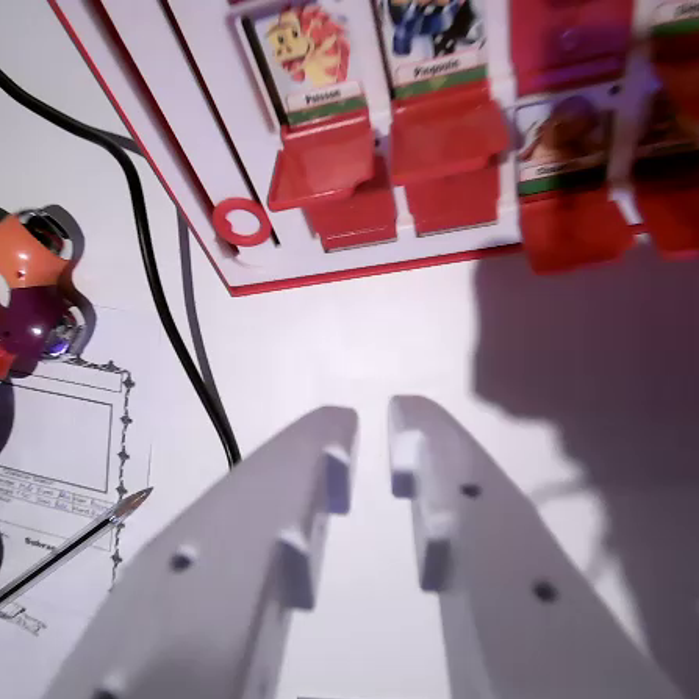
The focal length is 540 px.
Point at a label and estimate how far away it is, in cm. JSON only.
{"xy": [430, 38], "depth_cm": 13.2}
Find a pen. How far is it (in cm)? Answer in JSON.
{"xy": [28, 579], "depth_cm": 25.7}
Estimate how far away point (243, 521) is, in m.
0.070
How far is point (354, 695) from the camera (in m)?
0.224
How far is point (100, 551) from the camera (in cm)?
24.6
